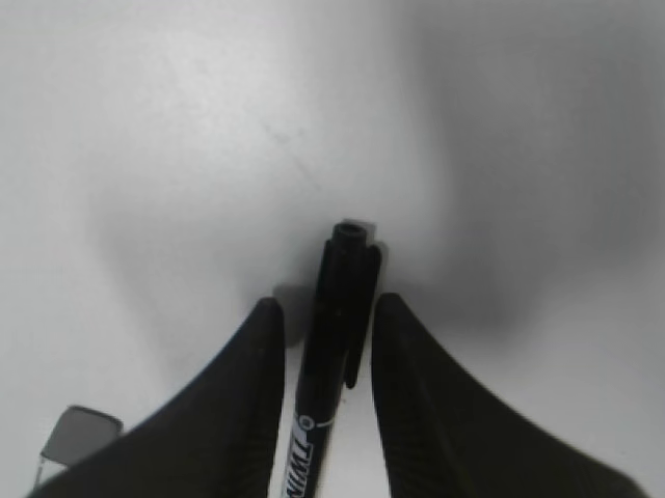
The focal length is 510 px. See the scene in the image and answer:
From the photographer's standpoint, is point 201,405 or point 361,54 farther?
point 361,54

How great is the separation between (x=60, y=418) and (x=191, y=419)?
0.079 m

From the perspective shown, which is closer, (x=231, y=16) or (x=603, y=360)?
(x=231, y=16)

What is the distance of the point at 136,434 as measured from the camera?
0.069 metres

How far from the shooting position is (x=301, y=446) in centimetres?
12.6

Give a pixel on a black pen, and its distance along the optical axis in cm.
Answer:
(339,279), 11.1 cm

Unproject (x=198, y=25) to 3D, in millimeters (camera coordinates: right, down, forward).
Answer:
(-26, -39, 98)

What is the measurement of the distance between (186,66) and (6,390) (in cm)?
9.4

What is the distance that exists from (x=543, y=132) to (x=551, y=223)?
0.82 inches

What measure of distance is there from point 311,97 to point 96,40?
0.139 feet

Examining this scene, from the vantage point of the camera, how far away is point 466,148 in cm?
10.7

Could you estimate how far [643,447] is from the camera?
137mm

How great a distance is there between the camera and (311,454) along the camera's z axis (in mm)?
127

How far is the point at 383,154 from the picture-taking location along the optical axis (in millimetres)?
107

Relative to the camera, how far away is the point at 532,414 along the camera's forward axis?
133 millimetres

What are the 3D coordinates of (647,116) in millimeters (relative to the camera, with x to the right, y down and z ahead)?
(64, -23, 105)

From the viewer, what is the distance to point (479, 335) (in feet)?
0.407

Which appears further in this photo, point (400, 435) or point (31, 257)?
point (31, 257)
